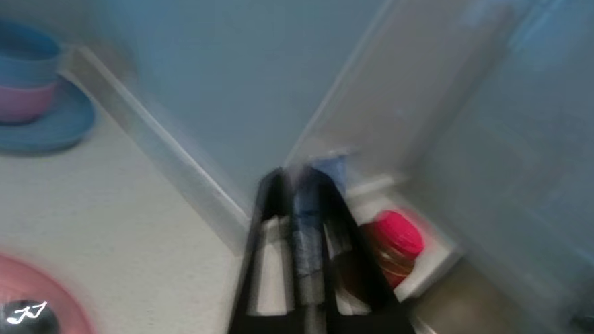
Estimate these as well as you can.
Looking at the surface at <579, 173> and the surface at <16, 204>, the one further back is the surface at <579, 173>.
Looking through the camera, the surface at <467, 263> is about 918 millimetres away.
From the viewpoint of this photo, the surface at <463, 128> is 1001 millimetres away.
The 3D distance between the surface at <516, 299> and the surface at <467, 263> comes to 110 millimetres.
